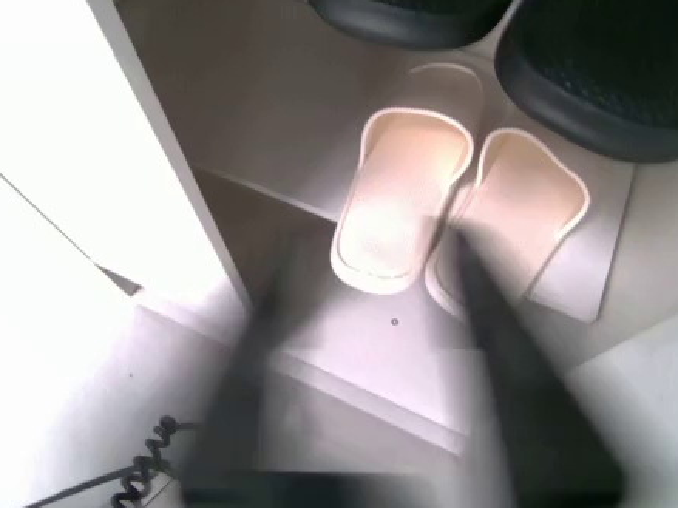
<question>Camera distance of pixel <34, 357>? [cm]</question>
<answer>Roughly 72.7 centimeters from the viewpoint.</answer>
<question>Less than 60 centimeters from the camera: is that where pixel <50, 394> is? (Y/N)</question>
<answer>N.</answer>
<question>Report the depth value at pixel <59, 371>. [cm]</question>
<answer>Looks like 71.8 centimeters.</answer>
